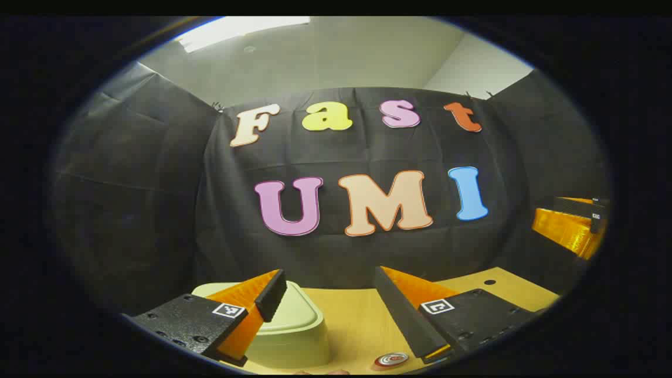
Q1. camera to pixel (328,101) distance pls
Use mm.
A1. 841 millimetres

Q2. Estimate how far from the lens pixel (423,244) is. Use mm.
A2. 665 millimetres

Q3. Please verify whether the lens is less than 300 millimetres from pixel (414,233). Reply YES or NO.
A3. NO

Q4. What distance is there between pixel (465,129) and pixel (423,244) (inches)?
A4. 27.0 inches

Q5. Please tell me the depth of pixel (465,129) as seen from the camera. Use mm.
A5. 735 millimetres

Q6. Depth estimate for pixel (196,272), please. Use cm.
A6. 65.7 centimetres

